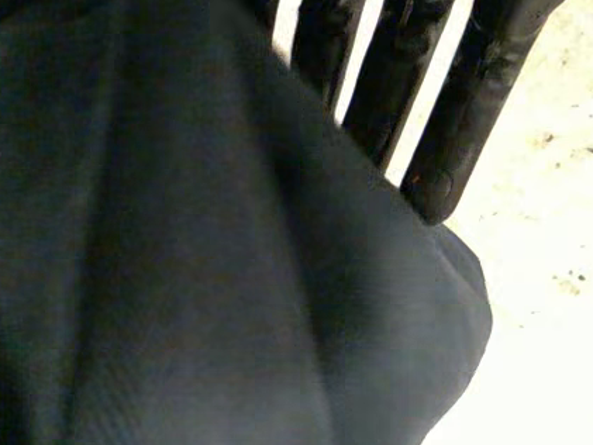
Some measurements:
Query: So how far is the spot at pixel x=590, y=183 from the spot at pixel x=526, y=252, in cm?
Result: 8.5
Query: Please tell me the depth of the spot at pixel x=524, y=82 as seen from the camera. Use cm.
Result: 56.5
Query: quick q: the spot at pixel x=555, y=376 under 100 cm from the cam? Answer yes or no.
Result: Yes
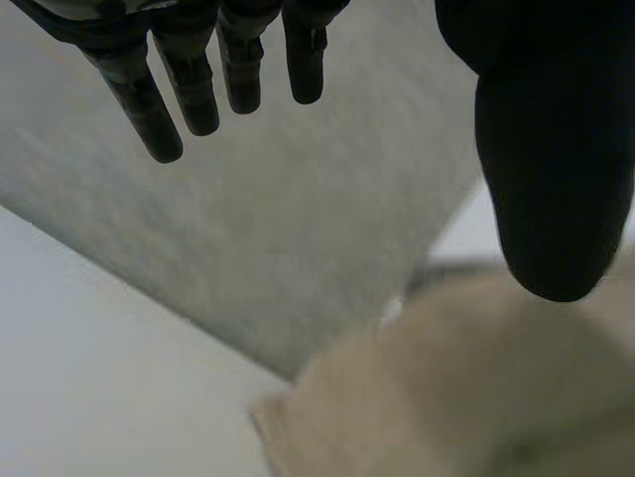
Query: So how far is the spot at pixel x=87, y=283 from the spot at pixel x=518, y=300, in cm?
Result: 51.0
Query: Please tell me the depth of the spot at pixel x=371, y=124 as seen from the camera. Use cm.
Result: 57.8
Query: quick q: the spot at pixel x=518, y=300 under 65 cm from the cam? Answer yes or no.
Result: Yes
